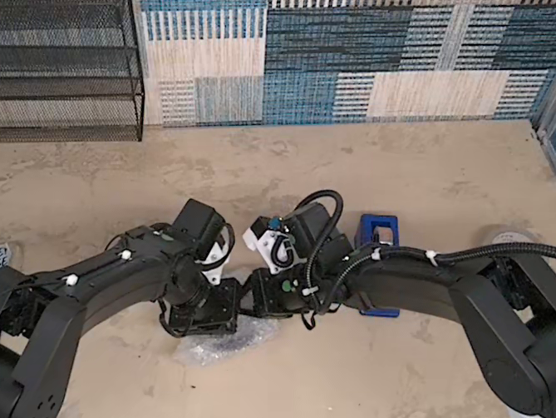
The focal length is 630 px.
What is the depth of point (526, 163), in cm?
118.5
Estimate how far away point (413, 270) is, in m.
0.657
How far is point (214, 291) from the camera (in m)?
0.849
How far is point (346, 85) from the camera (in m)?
1.205
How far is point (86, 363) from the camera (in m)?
0.927
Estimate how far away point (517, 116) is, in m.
1.267
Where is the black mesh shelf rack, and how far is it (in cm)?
(41, 47), 112.6 cm
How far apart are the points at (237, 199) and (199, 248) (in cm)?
34.2
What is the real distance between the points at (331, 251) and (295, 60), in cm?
47.0
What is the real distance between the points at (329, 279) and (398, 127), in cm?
57.2
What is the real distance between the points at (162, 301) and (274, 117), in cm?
57.4
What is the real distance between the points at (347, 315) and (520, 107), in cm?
60.4
